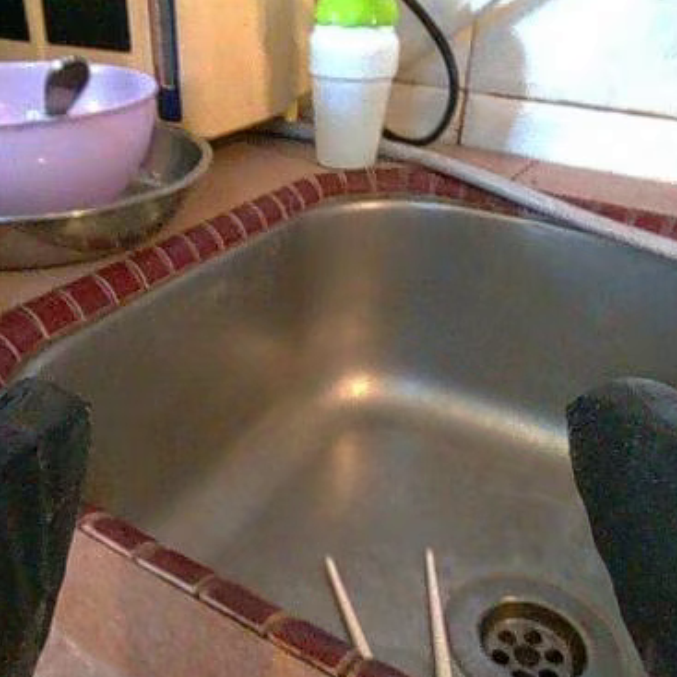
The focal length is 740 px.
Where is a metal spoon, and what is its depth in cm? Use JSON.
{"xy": [65, 80], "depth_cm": 29.2}
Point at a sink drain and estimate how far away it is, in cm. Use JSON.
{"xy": [534, 646], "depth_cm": 35.5}
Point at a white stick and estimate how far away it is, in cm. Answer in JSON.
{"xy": [332, 569], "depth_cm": 38.6}
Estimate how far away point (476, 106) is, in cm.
49.4
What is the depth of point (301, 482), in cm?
43.8
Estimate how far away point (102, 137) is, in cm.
31.9
